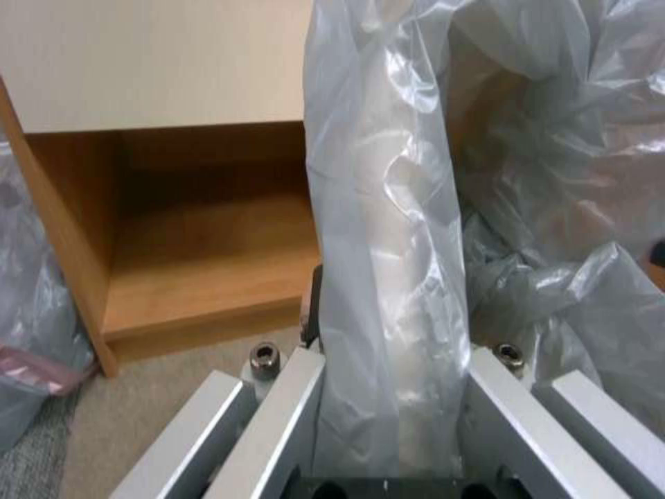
the point at [43, 466] camera range = 387 millimetres
the point at [37, 85] to the point at [529, 461] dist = 369 millimetres
larger camera distance the point at [118, 215] or the point at [529, 461] = The point at [118, 215]
range to the point at [242, 279] = 501 millimetres
nearer the camera, the point at [60, 181] or the point at [37, 85] = The point at [37, 85]
